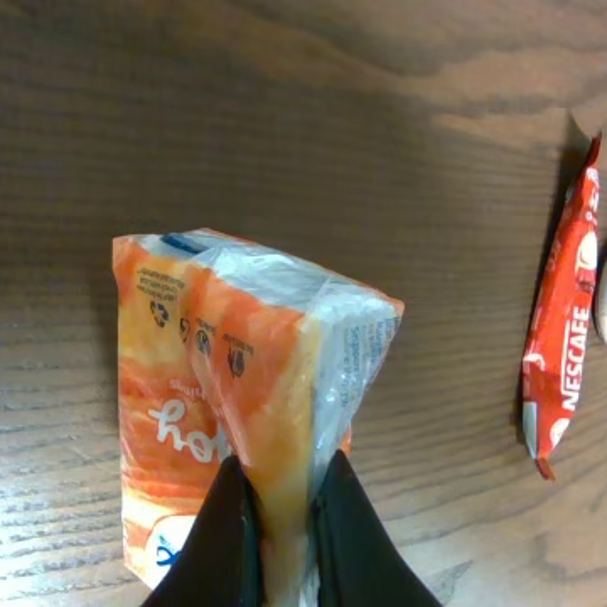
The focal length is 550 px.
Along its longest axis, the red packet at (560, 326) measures 14 centimetres.
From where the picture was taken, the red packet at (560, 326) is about 24 centimetres away.
